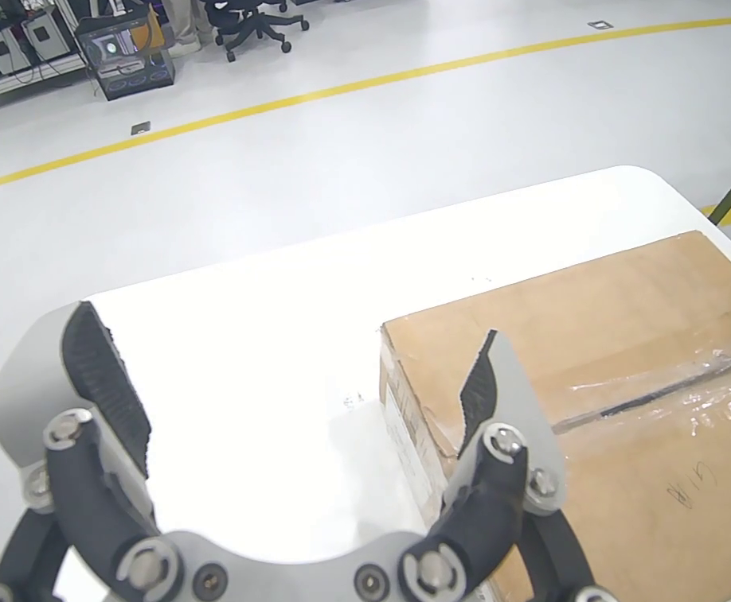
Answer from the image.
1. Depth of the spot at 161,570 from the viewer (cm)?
Roughly 5.6 centimetres from the viewpoint.
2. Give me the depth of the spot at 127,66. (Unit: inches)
The spot at 127,66 sits about 85.6 inches away.
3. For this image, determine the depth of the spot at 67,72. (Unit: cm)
Approximately 251.2 centimetres.
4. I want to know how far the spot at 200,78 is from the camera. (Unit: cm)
Its depth is about 235.6 centimetres.
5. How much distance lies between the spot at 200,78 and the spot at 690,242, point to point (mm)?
Around 2790 millimetres.
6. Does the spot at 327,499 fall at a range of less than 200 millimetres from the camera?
no
